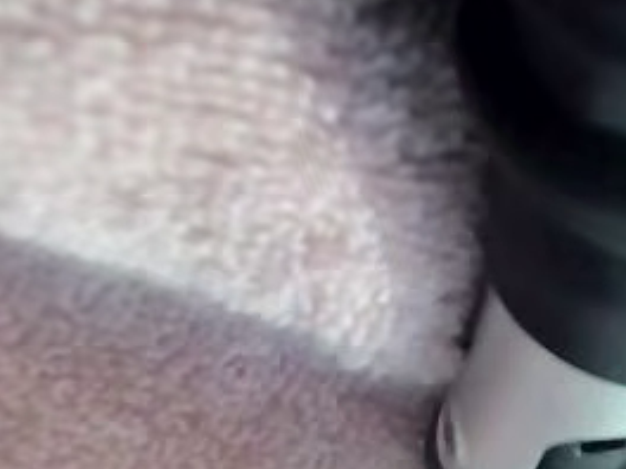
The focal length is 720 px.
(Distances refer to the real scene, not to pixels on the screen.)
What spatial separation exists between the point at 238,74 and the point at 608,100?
4.9 cm

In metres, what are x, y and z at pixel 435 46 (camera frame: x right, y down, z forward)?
(0.017, -0.026, 0.097)

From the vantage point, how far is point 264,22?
0.095 meters

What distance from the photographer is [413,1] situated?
0.095 metres

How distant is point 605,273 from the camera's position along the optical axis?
8.4 cm

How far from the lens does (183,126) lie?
0.102 m

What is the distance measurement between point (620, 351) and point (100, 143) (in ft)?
0.247

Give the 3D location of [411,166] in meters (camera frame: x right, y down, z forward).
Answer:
(0.014, -0.010, 0.103)

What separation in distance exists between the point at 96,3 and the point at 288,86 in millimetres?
25

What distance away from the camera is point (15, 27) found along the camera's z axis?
0.316 ft

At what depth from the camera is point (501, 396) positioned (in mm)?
93

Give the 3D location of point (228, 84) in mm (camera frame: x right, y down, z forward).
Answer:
(-11, -20, 98)

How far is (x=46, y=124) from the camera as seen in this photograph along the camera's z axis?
0.105m

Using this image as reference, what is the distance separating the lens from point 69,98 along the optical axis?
102 millimetres

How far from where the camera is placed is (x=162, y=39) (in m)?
0.096

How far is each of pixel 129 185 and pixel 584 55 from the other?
0.219 feet
